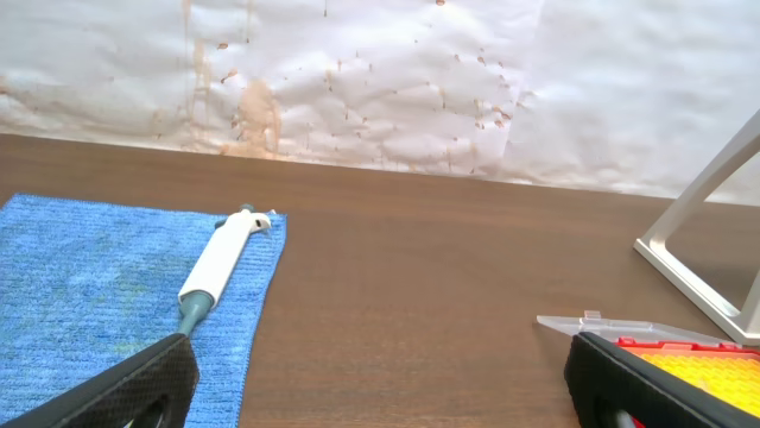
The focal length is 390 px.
How far are the fingers' ends from the cloth seen at (99, 259) (cm)? No need to be exact.
36 cm
